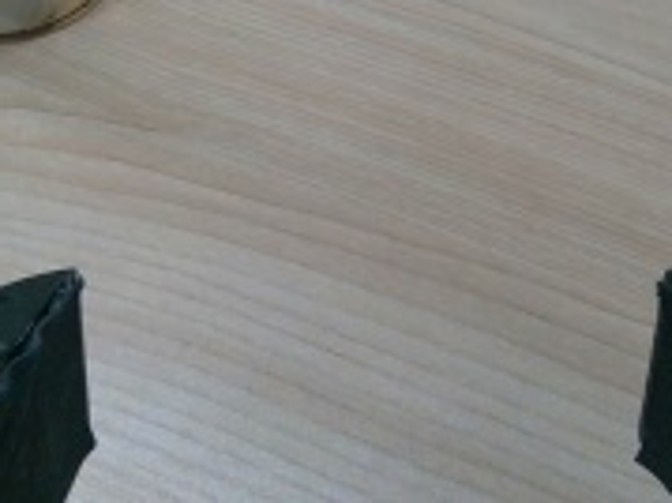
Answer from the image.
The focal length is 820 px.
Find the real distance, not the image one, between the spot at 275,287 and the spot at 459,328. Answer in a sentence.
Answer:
The spot at 459,328 lies at a distance from the spot at 275,287 of about 0.044 m.
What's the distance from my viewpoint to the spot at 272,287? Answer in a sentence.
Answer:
The distance from the camera to the spot at 272,287 comes out to 0.196 m.
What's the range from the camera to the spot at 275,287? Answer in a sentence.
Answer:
In camera coordinates, the spot at 275,287 has a depth of 0.196 m.
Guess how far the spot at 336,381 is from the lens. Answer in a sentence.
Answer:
Along the camera's viewing axis, the spot at 336,381 is 0.182 m out.
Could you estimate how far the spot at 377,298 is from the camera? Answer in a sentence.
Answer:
The photo places the spot at 377,298 at a depth of 0.195 m.
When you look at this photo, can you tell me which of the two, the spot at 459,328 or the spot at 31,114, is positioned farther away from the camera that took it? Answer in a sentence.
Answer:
Out of the spot at 459,328 and the spot at 31,114, the one further from the camera is the spot at 31,114.
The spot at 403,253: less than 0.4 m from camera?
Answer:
yes
